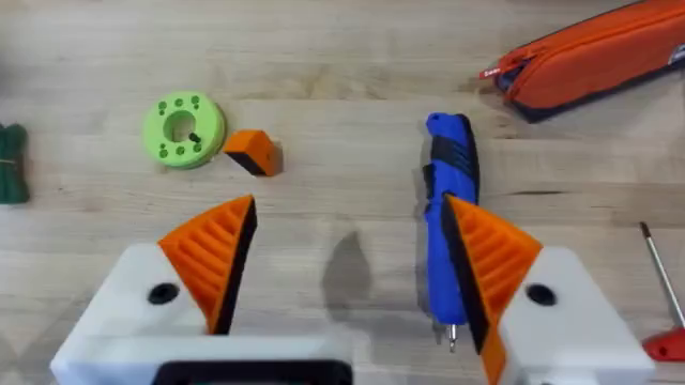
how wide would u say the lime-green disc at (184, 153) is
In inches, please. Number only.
3.5
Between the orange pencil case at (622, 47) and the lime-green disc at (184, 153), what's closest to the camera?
orange pencil case
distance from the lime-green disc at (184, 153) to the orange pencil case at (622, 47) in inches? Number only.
17.1
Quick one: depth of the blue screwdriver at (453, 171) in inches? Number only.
14.8
